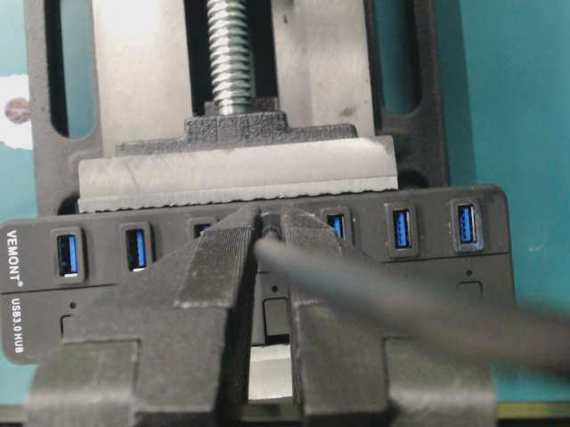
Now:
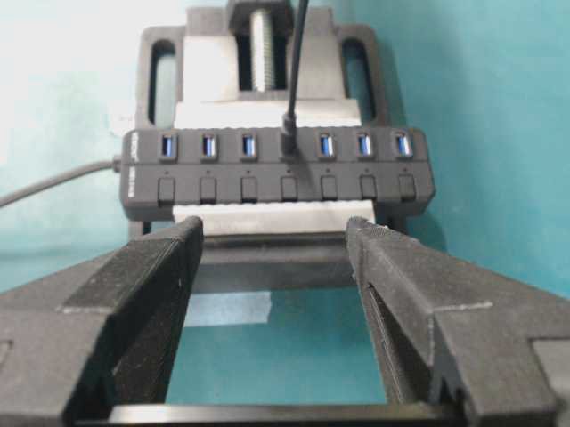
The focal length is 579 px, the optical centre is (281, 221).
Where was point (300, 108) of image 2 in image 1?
[294, 154]
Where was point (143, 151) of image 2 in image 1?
[30, 266]
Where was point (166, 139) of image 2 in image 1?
[65, 238]
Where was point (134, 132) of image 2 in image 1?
[12, 231]
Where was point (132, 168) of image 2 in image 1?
[15, 299]
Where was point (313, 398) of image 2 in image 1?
out of view
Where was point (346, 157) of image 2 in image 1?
[372, 254]
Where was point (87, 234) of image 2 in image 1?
out of view
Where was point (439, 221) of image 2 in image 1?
hidden
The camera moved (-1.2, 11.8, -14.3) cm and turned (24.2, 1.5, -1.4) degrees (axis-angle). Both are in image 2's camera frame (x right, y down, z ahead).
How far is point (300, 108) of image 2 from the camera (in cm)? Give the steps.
Match in image 1: (294, 154)
Lens distortion: small
Without the rotation = (294, 154) rotated by (-24.2, -1.5, 1.4) degrees = (277, 405)
Disparity in y = 405 − 108 = 297 px
Pixels from centre = 405 − 221 = 184 px
Depth = (focal length × move down − pixels from centre × move ahead) / disparity = (579 × 11.8 − 184 × (-14.3)) / 297 = (6832.2 − (-2631.2)) / 297 = 9463.4 / 297 = 31.9 cm
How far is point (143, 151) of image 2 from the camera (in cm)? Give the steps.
Match in image 1: (30, 266)
Lens distortion: small
Without the rotation = (30, 266) rotated by (-24.2, -1.5, 1.4) degrees = (-28, 532)
Disparity in y = 532 − 151 = 381 px
Pixels from centre = 532 − 221 = 311 px
Depth = (focal length × move down − pixels from centre × move ahead) / disparity = (579 × 11.8 − 311 × (-14.3)) / 381 = (6832.2 − (-4447.3)) / 381 = 11279.5 / 381 = 29.6 cm
